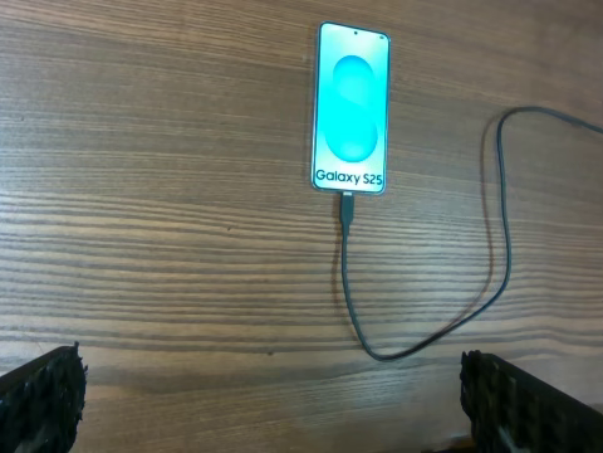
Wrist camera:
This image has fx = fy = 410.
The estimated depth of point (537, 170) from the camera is 447 mm.
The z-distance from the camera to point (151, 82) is 307 mm.
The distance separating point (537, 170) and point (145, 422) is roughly 451 mm.
